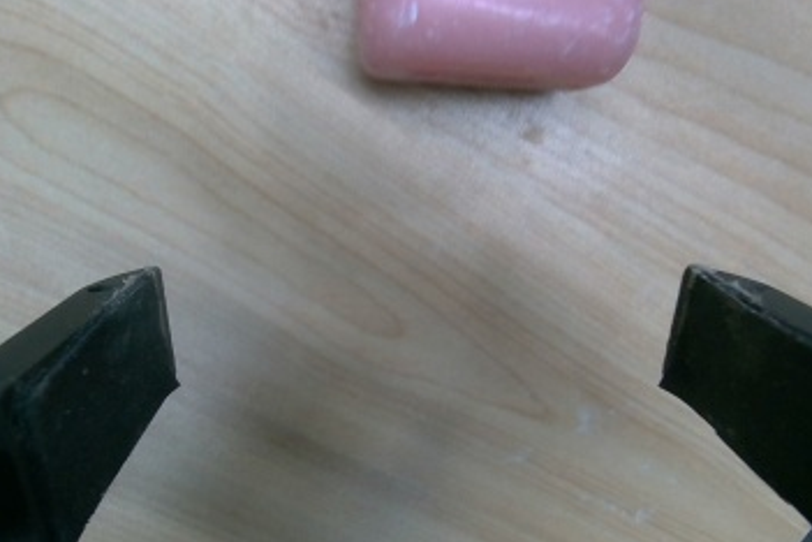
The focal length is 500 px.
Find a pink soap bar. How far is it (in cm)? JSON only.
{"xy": [500, 33], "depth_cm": 8.7}
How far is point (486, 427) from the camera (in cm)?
13.4
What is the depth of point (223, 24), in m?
0.108
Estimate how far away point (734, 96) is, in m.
0.123
